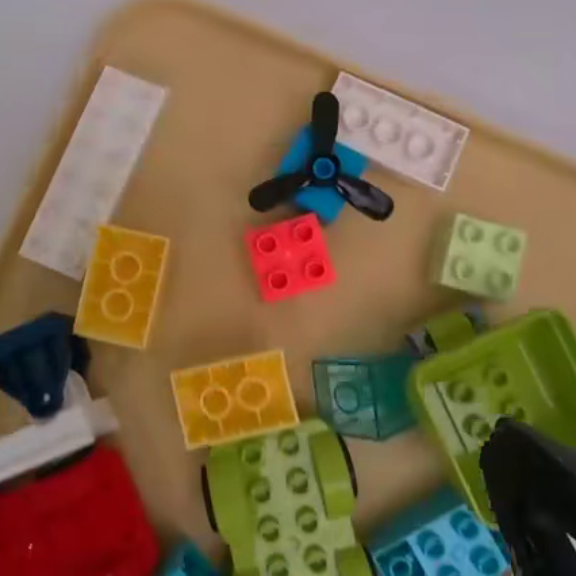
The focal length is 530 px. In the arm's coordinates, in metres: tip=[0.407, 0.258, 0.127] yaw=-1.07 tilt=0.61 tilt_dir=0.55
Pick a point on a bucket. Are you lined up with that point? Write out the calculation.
Bucket: at (533, 380)
Spot straight below the gripper: (233, 384)
Error right in the image ≈ 0.125 m
Error up in the image ≈ 0.000 m
Image right, in the arm's axes = (cos(yaw), sin(yaw)) = (cos(-1.07), sin(-1.07)) = (0.480, -0.877)
Image up, in the arm's axes = (-sin(yaw), cos(yaw)) = (0.877, 0.480)
Move = error right × image right + error up × image up = 0.125 × (0.480, -0.877) + 0.000 × (0.877, 0.480) = (0.060, -0.110) m
Target = tip + move = (0.407, 0.258) + (0.060, -0.110) = (0.467, 0.148) m
Length of the move = √(0.060² + (-0.110)²) = 0.125 m
Lined up (within 0.02 m)? 0.125 ≥ 0.02, so no
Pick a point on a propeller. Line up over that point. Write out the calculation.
Propeller: at (325, 169)
Spot straight below the gripper: (233, 384)
Error right in the image ≈ 0.040 m
Error up in the image ≈ 0.090 m
Image right, in the arm's axes = (cos(yaw), sin(yaw)) = (cos(-1.07), sin(-1.07)) = (0.480, -0.877)
Image up, in the arm's axes = (-sin(yaw), cos(yaw)) = (0.877, 0.480)
Move = error right × image right + error up × image up = 0.040 × (0.480, -0.877) + 0.090 × (0.877, 0.480) = (0.098, 0.008) m
Target = tip + move = (0.407, 0.258) + (0.098, 0.008) = (0.505, 0.266) m
Length of the move = √(0.098² + 0.008²) = 0.098 m
Lined up to begin with (within 0.02 m)? 0.098 ≥ 0.02, so no
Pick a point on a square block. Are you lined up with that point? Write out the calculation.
Square block: at (291, 257)
Spot straight below the gripper: (233, 384)
Error right in the image ≈ 0.026 m
Error up in the image ≈ 0.053 m
Image right, in the arm's axes = (cos(yaw), sin(yaw)) = (cos(-1.07), sin(-1.07)) = (0.480, -0.877)
Image up, in the arm's axes = (-sin(yaw), cos(yaw)) = (0.877, 0.480)
Move = error right × image right + error up × image up = 0.026 × (0.480, -0.877) + 0.053 × (0.877, 0.480) = (0.059, 0.003) m
Target = tip + move = (0.407, 0.258) + (0.059, 0.003) = (0.466, 0.261) m
Length of the move = √(0.059² + 0.003²) = 0.059 m
Lined up (within 0.02 m)? 0.059 ≥ 0.02, so no
